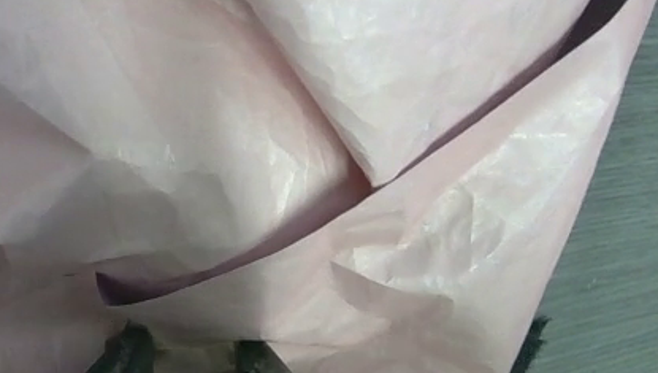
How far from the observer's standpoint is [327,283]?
0.124 metres

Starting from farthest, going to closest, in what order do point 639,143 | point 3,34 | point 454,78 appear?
point 639,143 → point 454,78 → point 3,34

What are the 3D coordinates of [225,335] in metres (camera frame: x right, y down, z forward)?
(-0.019, 0.028, 0.125)

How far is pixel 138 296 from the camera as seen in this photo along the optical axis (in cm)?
11.7

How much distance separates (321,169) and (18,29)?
5.0cm

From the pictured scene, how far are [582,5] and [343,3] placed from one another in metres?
0.046

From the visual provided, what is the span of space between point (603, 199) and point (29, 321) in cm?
22.1

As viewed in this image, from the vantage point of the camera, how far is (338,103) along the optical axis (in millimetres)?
105

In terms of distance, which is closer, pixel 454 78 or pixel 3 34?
pixel 3 34

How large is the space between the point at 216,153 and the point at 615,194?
212 millimetres

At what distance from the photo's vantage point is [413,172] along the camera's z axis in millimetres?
118

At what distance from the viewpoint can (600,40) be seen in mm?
126

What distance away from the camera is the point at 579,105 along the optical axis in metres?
0.131

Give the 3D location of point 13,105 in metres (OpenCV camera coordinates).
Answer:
(-0.046, -0.012, 0.096)

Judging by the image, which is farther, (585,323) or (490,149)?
(585,323)

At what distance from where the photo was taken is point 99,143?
0.098m

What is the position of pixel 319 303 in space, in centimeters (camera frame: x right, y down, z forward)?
(-0.2, 2.2, 12.6)

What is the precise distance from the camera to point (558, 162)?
0.436 ft

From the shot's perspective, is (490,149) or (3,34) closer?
(3,34)

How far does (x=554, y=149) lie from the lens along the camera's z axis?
0.132 metres

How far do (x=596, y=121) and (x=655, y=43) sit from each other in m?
0.150

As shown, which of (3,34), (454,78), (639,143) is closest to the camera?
(3,34)

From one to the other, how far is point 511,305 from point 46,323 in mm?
88
